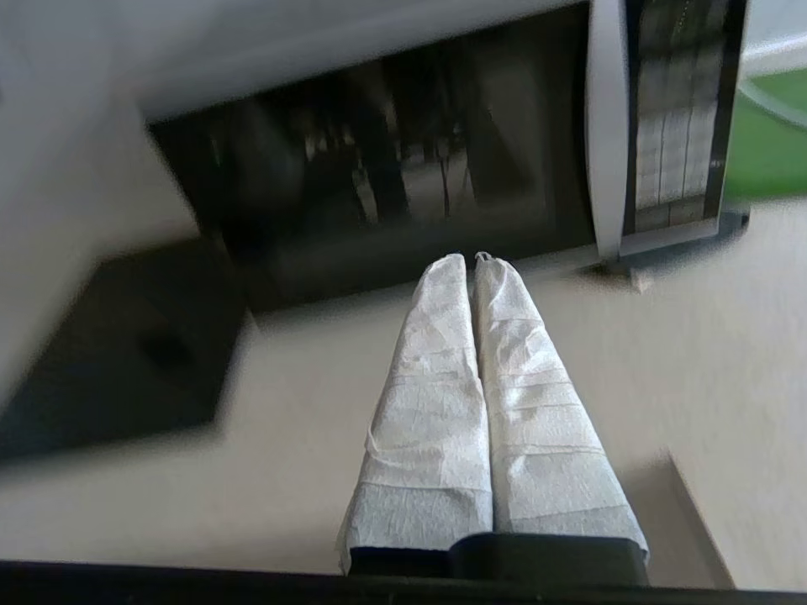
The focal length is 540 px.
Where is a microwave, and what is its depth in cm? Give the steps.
Pixel: (387, 133)
Edges: (160, 156), (725, 156)
Size in the image = 725 − 160 = 565 px
Actual size ≈ 50.0 cm
Distance = focal length × actual size / size in the image = 540 × 50.0 / 565 = 47.8 cm
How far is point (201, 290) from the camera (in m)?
0.687
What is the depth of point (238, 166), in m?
0.478
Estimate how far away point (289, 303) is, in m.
0.577
